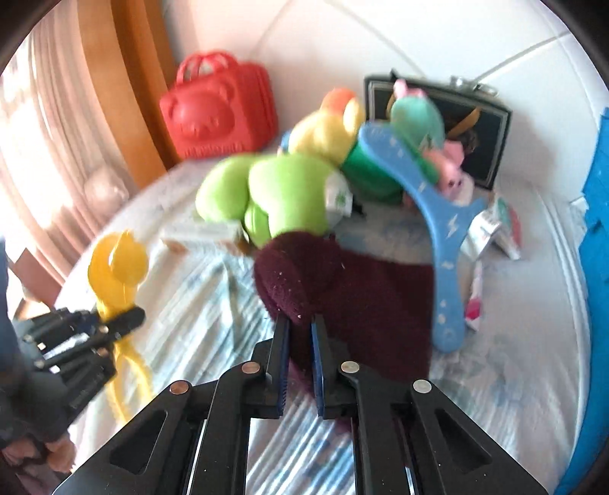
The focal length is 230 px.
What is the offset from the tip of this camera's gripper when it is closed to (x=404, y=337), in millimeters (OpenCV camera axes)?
(88, 29, 50)

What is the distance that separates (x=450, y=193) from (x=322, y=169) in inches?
6.68

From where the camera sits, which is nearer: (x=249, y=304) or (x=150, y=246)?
(x=249, y=304)

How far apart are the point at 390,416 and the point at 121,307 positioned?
0.182 meters

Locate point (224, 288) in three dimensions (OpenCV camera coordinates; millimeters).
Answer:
(-93, 36, 280)

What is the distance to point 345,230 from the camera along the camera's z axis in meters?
0.315

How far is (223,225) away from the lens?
28.7 cm

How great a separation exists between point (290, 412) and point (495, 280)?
28.5cm

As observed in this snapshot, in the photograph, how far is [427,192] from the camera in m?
0.234

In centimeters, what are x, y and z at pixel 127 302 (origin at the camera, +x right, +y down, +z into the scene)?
(-13.1, 3.2, 14.2)

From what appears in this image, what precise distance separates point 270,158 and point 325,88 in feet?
1.136

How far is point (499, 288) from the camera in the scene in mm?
215

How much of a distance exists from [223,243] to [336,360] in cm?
23.4

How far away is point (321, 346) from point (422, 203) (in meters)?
0.218

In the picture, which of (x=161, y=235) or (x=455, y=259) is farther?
(x=161, y=235)

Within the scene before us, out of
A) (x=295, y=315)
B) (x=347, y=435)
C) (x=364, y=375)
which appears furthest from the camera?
(x=347, y=435)

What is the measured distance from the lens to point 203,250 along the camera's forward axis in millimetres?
314

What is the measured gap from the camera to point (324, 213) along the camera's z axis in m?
0.245

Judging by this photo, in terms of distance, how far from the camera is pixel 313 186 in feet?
0.784

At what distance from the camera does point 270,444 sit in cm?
16.1

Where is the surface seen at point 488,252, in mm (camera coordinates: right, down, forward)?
(264, -10, 251)

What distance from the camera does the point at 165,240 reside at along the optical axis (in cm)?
31.5

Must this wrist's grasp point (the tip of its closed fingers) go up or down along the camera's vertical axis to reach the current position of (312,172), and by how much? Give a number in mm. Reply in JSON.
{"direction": "up", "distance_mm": 131}

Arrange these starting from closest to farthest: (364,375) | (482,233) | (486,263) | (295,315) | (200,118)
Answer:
(364,375), (295,315), (482,233), (486,263), (200,118)

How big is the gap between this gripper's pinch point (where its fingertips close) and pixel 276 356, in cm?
4.4

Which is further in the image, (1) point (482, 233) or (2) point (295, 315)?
(1) point (482, 233)

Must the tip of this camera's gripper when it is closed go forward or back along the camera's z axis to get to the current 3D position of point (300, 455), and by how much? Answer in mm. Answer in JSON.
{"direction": "forward", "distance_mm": 23}
